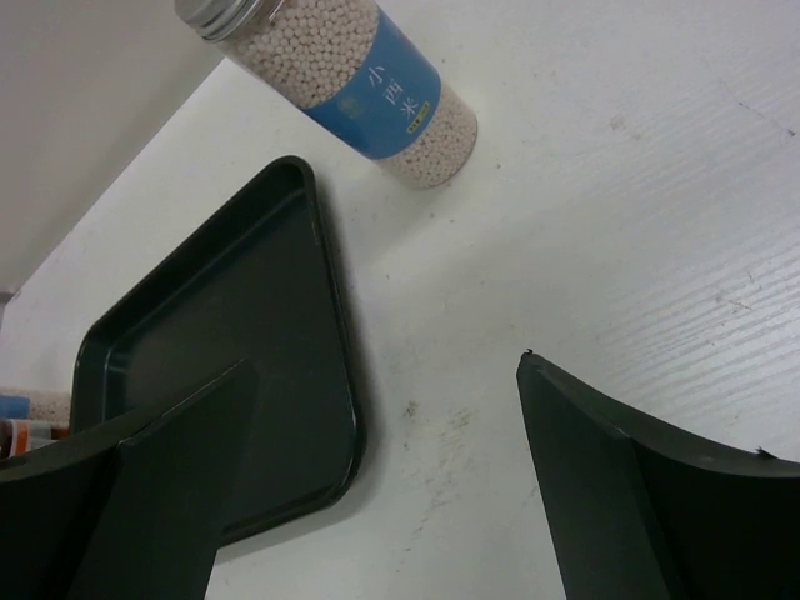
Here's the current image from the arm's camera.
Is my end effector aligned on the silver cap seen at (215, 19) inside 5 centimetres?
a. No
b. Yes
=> a
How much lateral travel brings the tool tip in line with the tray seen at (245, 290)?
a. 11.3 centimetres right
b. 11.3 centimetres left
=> b
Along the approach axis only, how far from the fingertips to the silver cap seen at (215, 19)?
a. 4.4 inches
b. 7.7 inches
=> a
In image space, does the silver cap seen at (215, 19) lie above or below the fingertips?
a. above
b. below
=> a
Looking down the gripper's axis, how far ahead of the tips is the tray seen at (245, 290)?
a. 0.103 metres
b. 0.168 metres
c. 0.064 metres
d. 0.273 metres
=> b
